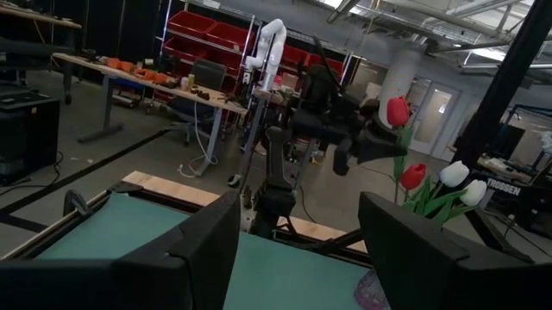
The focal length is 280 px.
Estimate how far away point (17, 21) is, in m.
3.050
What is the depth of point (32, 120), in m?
1.956
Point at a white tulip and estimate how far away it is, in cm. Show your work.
Pixel: (453, 175)
Edges: (442, 182), (467, 167)
Size in pixels = sqrt((467 - 442)^2 + (182 - 167)^2) = 29 px
True size: about 4.9 cm
Distance = focal length * true size / size in pixels = 280 * 4.9 / 29 = 47.3 cm
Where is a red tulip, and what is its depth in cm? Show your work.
Pixel: (412, 176)
Edges: (403, 186), (424, 165)
Size in pixels = sqrt((424 - 403)^2 + (186 - 165)^2) = 30 px
True size: about 4.9 cm
Distance = focal length * true size / size in pixels = 280 * 4.9 / 30 = 45.7 cm
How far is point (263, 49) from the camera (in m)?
2.501
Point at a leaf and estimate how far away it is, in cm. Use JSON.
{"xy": [432, 206], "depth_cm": 50.1}
